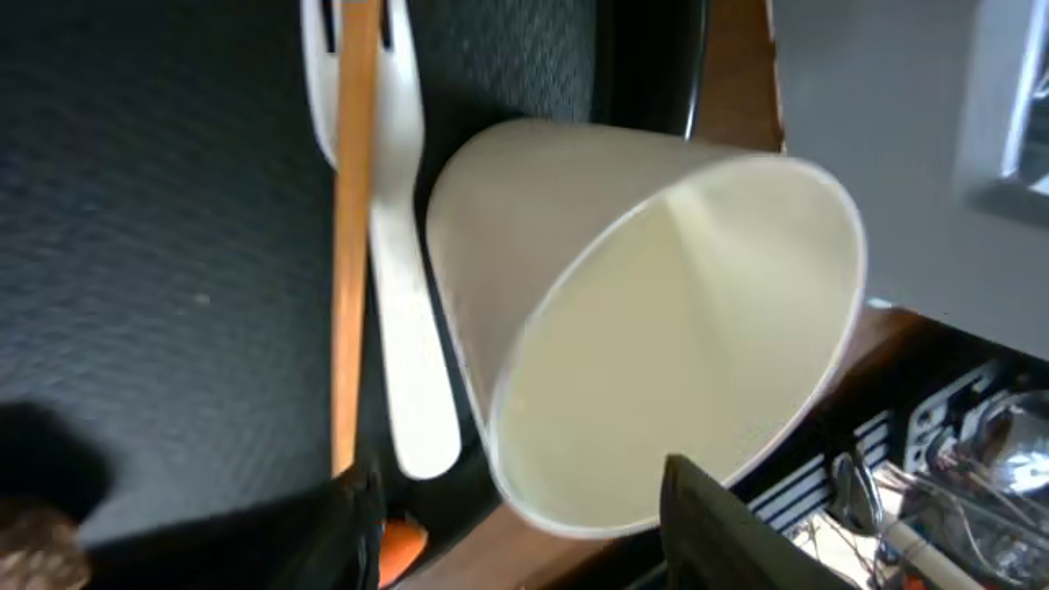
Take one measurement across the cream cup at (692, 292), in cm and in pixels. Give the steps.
Physical size ≈ 7.6 cm
Edges: (462, 358), (864, 244)
Size in pixels = sqrt((864 - 462)^2 + (358 - 244)^2) = 418 px
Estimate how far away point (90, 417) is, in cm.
14.2
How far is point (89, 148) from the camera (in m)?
0.115
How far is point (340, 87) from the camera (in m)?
0.116
